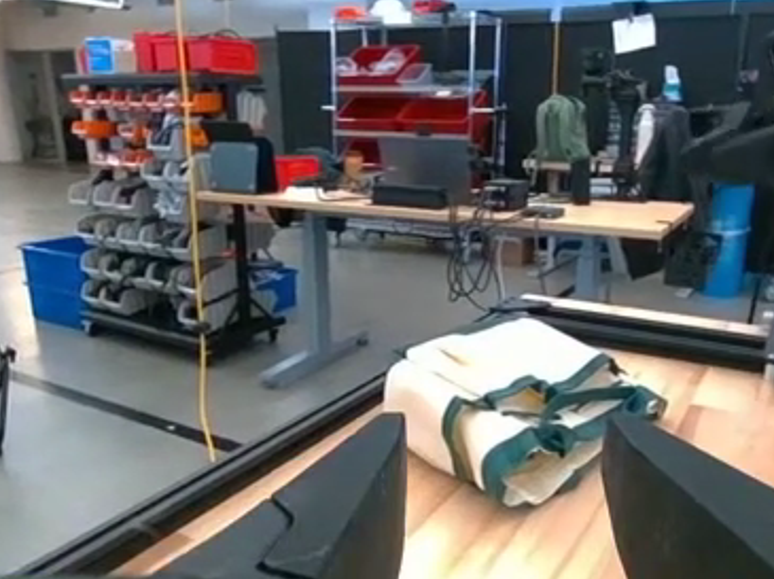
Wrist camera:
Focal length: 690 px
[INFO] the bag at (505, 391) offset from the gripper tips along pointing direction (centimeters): 33.5
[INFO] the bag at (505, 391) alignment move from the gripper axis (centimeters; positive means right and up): 2.9, -14.5
